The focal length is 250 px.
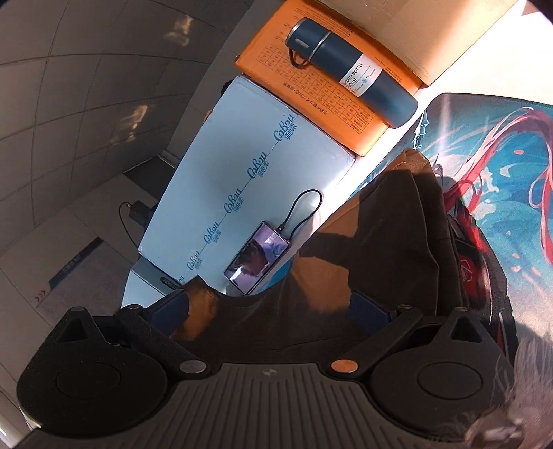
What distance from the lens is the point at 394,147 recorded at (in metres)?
0.317

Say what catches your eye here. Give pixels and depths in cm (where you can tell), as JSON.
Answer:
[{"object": "printed mat", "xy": [501, 166]}, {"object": "bottle", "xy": [353, 73], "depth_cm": 31.0}, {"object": "orange box", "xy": [325, 90], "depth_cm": 38.5}, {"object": "phone", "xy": [258, 257], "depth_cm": 52.3}, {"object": "light blue box", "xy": [242, 180], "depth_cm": 48.7}]

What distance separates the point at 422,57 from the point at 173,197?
0.537 metres

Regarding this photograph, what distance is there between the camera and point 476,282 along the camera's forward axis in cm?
10.2

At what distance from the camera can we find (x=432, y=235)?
0.121m

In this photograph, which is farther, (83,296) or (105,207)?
(105,207)

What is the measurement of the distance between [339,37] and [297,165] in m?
0.245

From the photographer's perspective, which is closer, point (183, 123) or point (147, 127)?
point (147, 127)

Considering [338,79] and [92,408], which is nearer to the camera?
[92,408]

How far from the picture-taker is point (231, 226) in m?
0.524

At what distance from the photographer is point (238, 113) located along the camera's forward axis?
44.2cm

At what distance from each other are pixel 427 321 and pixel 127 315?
11.1cm

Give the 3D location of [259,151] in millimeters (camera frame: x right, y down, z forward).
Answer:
(-16, -146, 464)

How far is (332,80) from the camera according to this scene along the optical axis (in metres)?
0.375

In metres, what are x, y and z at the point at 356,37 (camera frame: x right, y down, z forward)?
(0.150, -0.328, 0.330)

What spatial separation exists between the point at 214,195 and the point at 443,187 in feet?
1.366

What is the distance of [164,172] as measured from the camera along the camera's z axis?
3922 millimetres

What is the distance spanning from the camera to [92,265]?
216.3 centimetres
